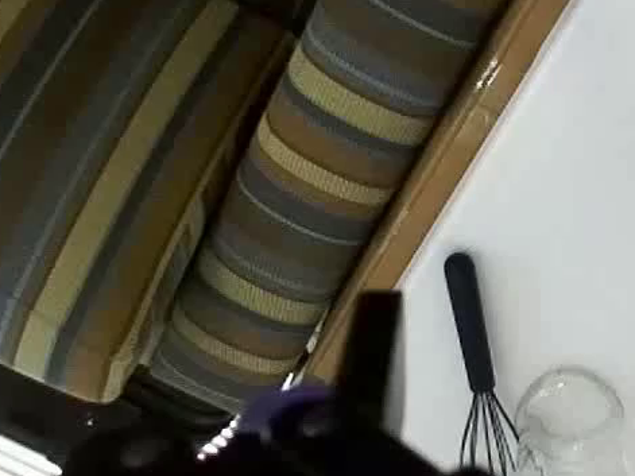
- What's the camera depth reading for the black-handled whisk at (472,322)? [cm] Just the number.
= 79.0
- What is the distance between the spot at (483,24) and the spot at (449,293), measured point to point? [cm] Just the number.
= 21.2
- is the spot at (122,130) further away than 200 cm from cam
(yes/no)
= No
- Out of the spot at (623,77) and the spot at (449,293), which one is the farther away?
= spot at (449,293)
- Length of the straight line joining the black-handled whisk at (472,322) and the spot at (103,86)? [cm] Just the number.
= 36.7
